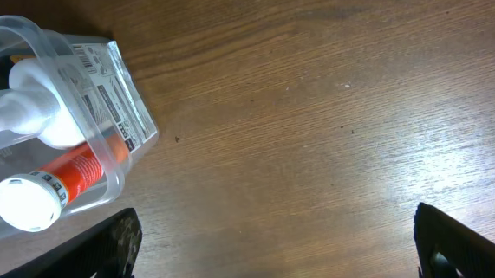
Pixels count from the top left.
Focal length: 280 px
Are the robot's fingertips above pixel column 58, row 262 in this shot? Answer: Yes.
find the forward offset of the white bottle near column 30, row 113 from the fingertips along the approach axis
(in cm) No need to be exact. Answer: Approximately 8cm.
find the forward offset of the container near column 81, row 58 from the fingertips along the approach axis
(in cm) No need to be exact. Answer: Approximately 13cm.
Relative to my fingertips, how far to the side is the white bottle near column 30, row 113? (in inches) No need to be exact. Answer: Estimate: 5in left.
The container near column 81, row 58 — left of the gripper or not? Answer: yes
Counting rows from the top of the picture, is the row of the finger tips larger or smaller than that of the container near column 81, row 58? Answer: The row number is larger for the finger tips.
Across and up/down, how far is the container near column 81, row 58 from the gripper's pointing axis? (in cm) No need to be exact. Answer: You'd move 14cm left and 3cm up.
